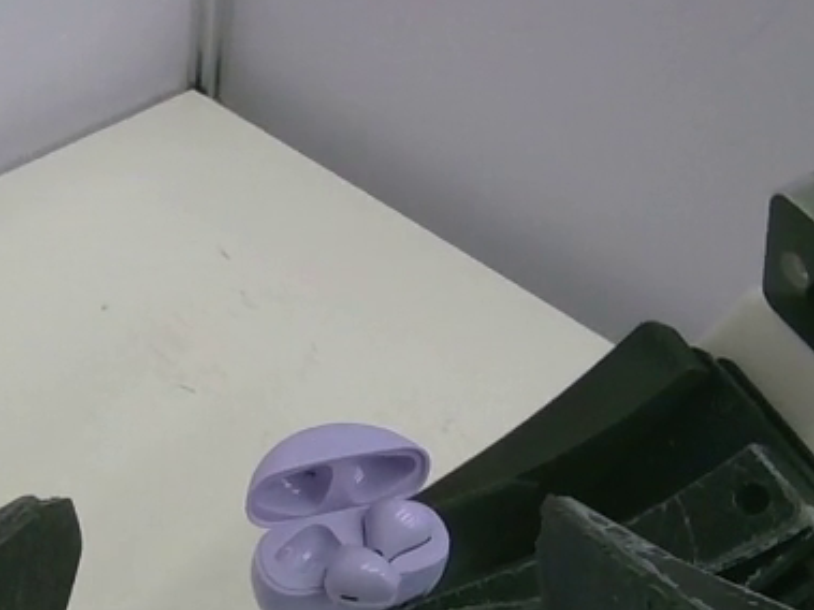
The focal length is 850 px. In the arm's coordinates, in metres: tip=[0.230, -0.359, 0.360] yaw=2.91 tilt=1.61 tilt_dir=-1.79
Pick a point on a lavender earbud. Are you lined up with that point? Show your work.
Lavender earbud: at (364, 581)
Where the gripper would land, going straight down: below the picture
Offset right in the picture ~ 0.021 m
Offset up in the picture ~ 0.014 m
Picture right, in the arm's axes = (cos(yaw), sin(yaw)) = (cos(2.91), sin(2.91)) = (-0.973, 0.230)
Picture up, in the arm's axes = (-sin(yaw), cos(yaw)) = (-0.230, -0.973)
Move = offset right * picture right + offset up * picture up = 0.021 * (-0.973, 0.230) + 0.014 * (-0.230, -0.973) = (-0.024, -0.009) m
Target = tip + move = (0.230, -0.359) + (-0.024, -0.009) = (0.206, -0.368) m
Distance to move = sqrt((-0.024)**2 + (-0.009)**2) = 0.026 m
Lined up (within 0.02 m)? 0.026 >= 0.02, so no
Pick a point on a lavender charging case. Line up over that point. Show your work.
Lavender charging case: at (314, 484)
Where the gripper would land, going straight down: below the picture
Offset right in the picture ~ 0.009 m
Offset up in the picture ~ 0.037 m
Picture right, in the arm's axes = (cos(yaw), sin(yaw)) = (cos(2.91), sin(2.91)) = (-0.973, 0.230)
Picture up, in the arm's axes = (-sin(yaw), cos(yaw)) = (-0.230, -0.973)
Move = offset right * picture right + offset up * picture up = 0.009 * (-0.973, 0.230) + 0.037 * (-0.230, -0.973) = (-0.017, -0.034) m
Target = tip + move = (0.230, -0.359) + (-0.017, -0.034) = (0.213, -0.393) m
Distance to move = sqrt((-0.017)**2 + (-0.034)**2) = 0.038 m
Lined up to begin with (within 0.02 m)? 0.038 >= 0.02, so no
